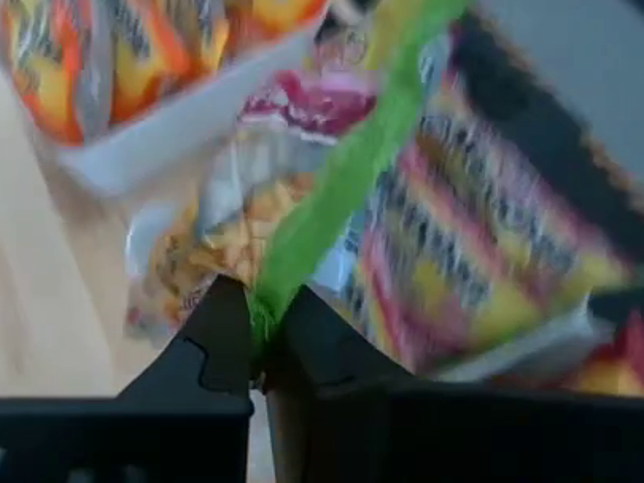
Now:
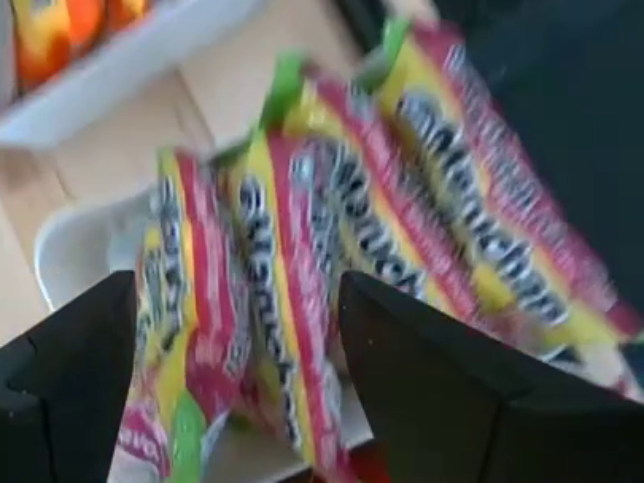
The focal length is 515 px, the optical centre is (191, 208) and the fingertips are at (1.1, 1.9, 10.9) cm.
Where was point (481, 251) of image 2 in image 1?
[501, 221]
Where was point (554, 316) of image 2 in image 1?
[566, 269]
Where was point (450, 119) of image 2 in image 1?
[463, 119]
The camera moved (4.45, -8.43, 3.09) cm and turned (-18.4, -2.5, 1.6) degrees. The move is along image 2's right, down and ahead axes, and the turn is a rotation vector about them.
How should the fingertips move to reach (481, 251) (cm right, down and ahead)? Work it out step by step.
Same point in image 1: (501, 221)
Lens distortion: small
Without the rotation = (501, 221) rotated by (18.4, 2.5, -1.6) degrees = (547, 39)
Shift in y = 39 - 251 = -212 px
Pixels from centre = 39 - 208 = -169 px
Depth = (focal length × move down - pixels from centre × move ahead) / shift = (515 × (-8.43) - (-169) × 3.09) / (-212) = (-4341.45 - (-522.21)) / (-212) = -3819.24 / (-212) = 18.0 cm
Right of the camera = (x - centre x) × depth / focal length = (481 - 191) × 18.0 / 515 = 10.1 cm
Down from the camera = (y - centre y) × depth / focal length = (251 - 208) × 18.0 / 515 = 1.5 cm
Offset = (right, down, depth) - fingertips = (10.1, 1.5, 18.0) - (1.1, 1.9, 10.9) = (9.0, -0.4, 7.1) cm
Between the fingers? no
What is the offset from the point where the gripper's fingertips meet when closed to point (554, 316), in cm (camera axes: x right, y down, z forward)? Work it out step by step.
Same point in image 1: (566, 269)
Lens distortion: small
Without the rotation = (566, 269) rotated by (18.4, 2.5, -1.6) degrees = (608, 90)
Shift in y = 90 - 316 = -226 px
Pixels from centre = 90 - 208 = -118 px
Depth = (focal length × move down - pixels from centre × move ahead) / shift = (515 × (-8.43) - (-118) × 3.09) / (-226) = (-4341.45 - (-364.62)) / (-226) = -3976.83 / (-226) = 17.6 cm
Right of the camera ≈ 12.6 cm
Down from the camera ≈ 3.8 cm
Offset = (right, down, depth) - fingertips = (12.6, 3.8, 17.6) - (1.1, 1.9, 10.9) = (11.5, 1.9, 6.7) cm
Between the fingers? no
